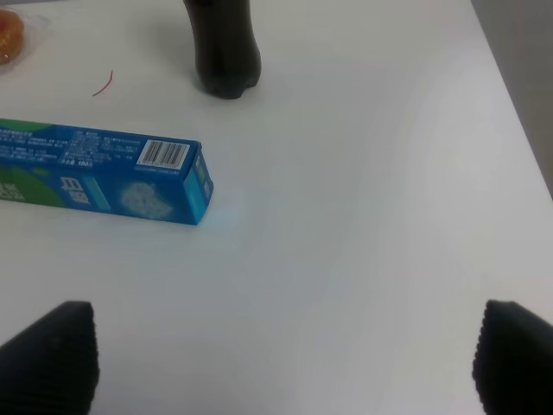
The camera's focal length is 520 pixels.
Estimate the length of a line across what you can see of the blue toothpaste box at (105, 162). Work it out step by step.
Actual size ≈ 6.8 cm
Endpoints: (100, 211), (109, 130)
Size in the image = √((109 - 100)² + (211 - 130)²) = 81 px
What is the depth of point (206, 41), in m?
0.46
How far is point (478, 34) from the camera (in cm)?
55.2
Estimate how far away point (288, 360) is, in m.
0.35
